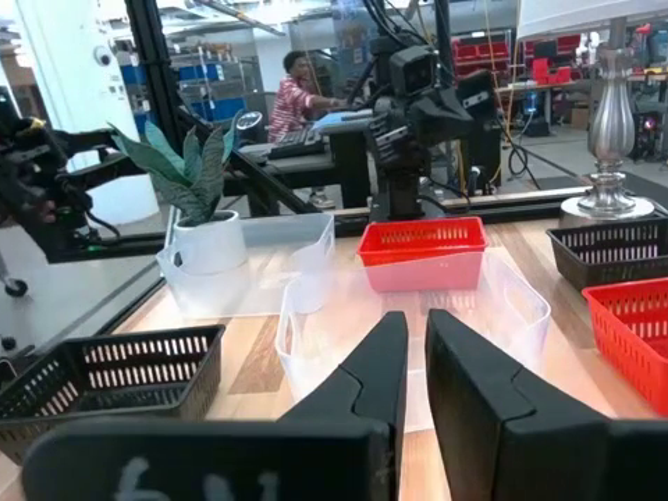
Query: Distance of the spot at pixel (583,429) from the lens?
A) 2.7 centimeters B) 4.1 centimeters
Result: B)
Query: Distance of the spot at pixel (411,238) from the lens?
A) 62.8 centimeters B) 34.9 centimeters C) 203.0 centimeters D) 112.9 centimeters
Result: A)
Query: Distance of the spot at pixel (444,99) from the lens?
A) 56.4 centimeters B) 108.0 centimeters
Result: A)
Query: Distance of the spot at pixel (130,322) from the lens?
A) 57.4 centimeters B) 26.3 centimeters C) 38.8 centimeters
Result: A)
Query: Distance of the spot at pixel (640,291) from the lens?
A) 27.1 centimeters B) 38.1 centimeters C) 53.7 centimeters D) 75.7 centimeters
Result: B)
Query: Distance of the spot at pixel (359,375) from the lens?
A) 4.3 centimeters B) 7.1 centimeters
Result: B)
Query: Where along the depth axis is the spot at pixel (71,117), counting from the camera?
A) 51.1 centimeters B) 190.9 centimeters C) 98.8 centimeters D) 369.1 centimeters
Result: D)
